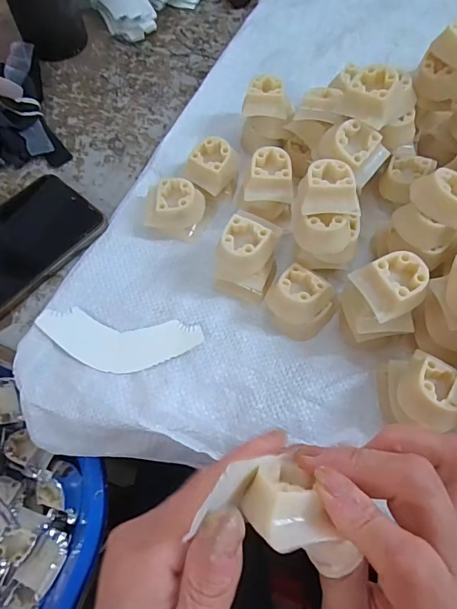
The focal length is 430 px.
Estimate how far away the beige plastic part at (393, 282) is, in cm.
27.1
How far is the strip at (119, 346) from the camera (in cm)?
30.6
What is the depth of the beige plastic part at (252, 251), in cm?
31.5
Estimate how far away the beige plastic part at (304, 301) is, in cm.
30.8
